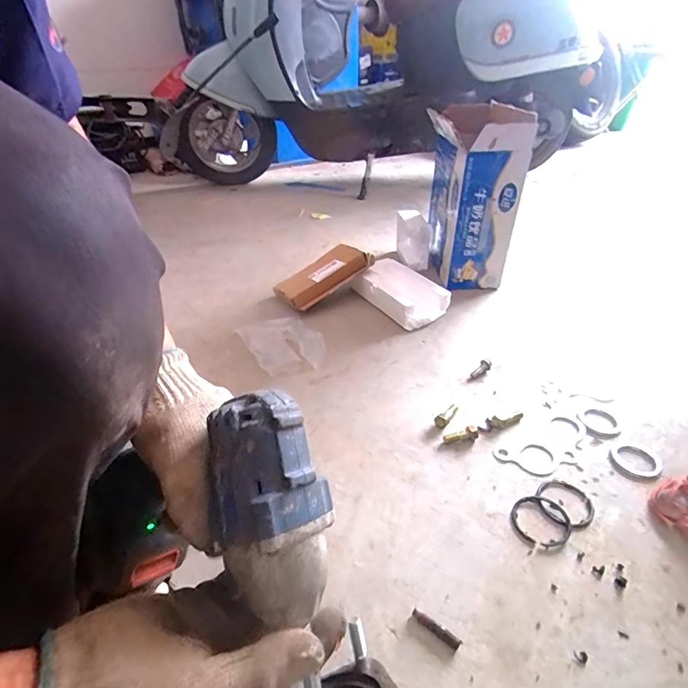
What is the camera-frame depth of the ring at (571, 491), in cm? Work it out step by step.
Edges: (543, 482), (590, 525)
Real size parallel to the image plane ≈ 7.5 cm
Apparent size = √((590 - 543)² + (525 - 482)²) = 64 px
Focal length ≈ 420 px
Depth = focal length · real size / apparent size = 420 · 7.5 / 64 = 49.2 cm
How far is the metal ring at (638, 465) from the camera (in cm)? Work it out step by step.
Edges: (608, 453), (662, 471)
Real size parallel to the image plane ≈ 7.4 cm
Apparent size = √((662 - 608)² + (471 - 453)²) = 57 px
Depth = focal length · real size / apparent size = 420 · 7.4 / 57 = 54.5 cm
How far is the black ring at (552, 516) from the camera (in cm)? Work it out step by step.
Edges: (510, 524), (572, 525)
Real size parallel to the image plane ≈ 7.0 cm
Apparent size = √((572 - 510)² + (525 - 524)²) = 62 px
Depth = focal length · real size / apparent size = 420 · 7.0 / 62 = 47.4 cm
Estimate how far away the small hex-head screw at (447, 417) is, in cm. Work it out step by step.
Edges: (455, 404), (436, 427)
Real size parallel to the image plane ≈ 4.3 cm
Apparent size = √((455 - 436)² + (427 - 404)²) = 30 px
Depth = focal length · real size / apparent size = 420 · 4.3 / 30 = 60.2 cm
